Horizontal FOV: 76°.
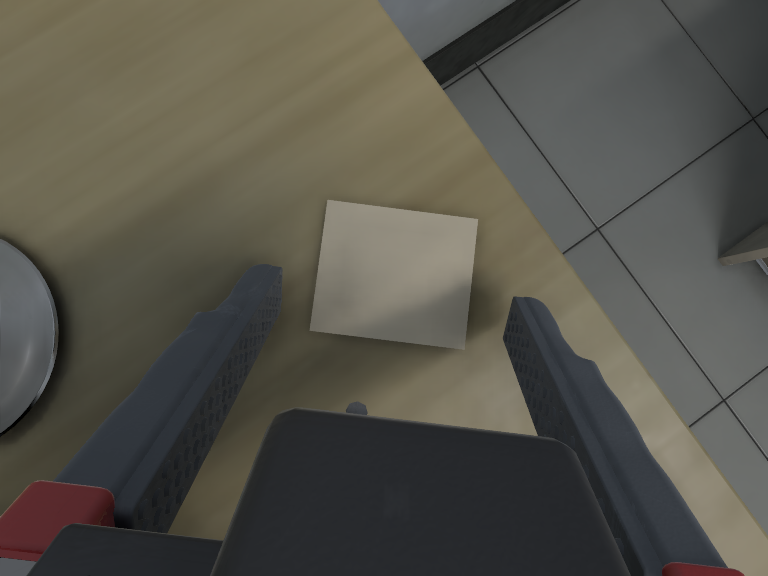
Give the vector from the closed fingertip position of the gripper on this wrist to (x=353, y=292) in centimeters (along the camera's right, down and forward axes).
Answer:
(-1.5, -0.4, 1.4)

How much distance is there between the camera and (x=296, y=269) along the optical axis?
0.616 feet

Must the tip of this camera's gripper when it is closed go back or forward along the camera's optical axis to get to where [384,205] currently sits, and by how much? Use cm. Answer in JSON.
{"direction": "forward", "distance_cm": 2.3}

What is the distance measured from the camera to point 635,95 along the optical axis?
0.998 meters

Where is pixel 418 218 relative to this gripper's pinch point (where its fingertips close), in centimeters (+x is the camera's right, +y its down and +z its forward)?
(0.9, -3.2, 2.0)

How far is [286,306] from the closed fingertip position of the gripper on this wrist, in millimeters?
44

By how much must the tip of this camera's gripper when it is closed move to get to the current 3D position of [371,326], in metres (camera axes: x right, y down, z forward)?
(-0.008, 0.009, 0.015)

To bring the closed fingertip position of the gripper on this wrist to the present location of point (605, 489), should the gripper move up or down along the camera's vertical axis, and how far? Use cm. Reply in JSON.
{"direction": "down", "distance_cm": 3.1}

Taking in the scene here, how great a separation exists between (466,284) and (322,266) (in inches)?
2.15

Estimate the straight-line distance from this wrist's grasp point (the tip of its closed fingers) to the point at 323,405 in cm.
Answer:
4.9

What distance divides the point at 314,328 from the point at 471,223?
0.072 meters

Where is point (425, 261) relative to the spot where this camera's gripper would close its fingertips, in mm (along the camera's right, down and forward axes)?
(12, -15, 16)

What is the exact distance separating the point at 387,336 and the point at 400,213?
0.047 metres

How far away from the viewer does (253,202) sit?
190 mm

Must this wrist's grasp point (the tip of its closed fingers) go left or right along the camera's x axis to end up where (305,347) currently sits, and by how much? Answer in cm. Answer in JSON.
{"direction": "left", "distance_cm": 3.3}

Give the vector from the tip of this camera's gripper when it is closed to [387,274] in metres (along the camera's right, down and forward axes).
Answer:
(-0.002, -0.010, 0.015)

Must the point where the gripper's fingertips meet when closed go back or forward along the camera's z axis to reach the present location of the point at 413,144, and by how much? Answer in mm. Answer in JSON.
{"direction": "forward", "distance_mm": 26}

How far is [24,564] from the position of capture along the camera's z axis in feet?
0.204

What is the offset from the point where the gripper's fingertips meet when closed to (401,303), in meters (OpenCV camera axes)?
(0.003, 0.001, 0.014)

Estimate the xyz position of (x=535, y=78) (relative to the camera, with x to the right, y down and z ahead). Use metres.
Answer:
(0.305, -0.422, 0.995)
